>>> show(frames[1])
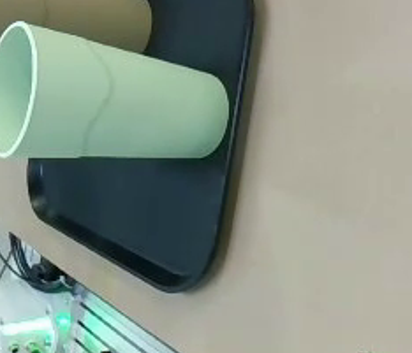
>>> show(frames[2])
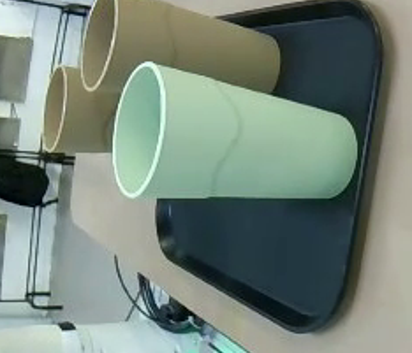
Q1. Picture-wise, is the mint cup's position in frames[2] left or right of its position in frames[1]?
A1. right

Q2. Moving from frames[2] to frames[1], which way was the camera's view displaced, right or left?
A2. right

